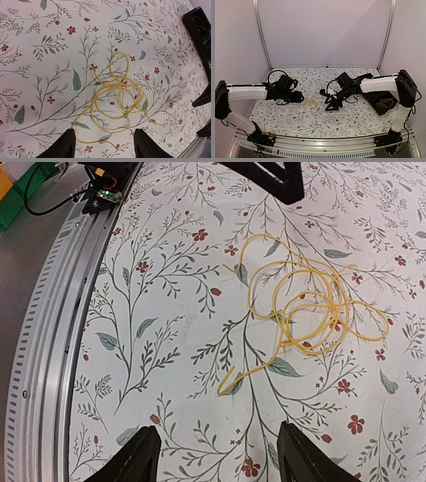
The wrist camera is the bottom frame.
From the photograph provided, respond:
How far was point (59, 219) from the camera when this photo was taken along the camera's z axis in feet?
1.13

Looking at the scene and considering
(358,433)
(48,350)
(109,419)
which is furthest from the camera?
(48,350)

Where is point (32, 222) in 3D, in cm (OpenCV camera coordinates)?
(-42.0, -22.7, 37.7)

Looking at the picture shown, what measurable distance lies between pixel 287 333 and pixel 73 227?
1.222 feet

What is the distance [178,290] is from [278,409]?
148 millimetres

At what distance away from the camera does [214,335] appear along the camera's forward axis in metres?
0.20

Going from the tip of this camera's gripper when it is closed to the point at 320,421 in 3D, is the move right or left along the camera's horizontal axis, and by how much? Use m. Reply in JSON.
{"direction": "right", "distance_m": 0.086}

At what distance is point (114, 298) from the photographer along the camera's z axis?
0.24 meters

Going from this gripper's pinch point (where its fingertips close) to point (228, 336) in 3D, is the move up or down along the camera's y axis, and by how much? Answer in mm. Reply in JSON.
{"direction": "up", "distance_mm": 38}

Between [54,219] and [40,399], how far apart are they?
0.35 metres

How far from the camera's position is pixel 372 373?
166 millimetres

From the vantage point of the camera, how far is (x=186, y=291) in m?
0.23

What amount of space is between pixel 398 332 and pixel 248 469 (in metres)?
0.19

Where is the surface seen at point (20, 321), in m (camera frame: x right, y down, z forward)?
(-0.293, 0.000, 0.259)

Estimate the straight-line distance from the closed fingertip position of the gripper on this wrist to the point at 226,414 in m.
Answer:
0.09

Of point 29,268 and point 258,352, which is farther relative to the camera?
point 29,268

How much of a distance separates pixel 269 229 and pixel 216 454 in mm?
238

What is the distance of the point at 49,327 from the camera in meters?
0.24

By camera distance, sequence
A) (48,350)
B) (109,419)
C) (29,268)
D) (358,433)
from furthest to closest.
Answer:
(29,268) > (48,350) > (109,419) > (358,433)

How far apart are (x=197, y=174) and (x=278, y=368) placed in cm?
31.5

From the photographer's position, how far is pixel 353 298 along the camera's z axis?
19.6cm

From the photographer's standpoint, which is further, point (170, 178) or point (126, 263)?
point (170, 178)

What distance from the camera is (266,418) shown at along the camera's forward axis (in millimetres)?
170

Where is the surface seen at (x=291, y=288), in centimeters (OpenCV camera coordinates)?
(7.5, -3.1, 21.1)

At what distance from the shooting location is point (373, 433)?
146mm

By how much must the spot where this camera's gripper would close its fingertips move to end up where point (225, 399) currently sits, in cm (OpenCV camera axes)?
(0.9, 1.3, 8.8)

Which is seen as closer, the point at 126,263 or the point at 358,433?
the point at 358,433
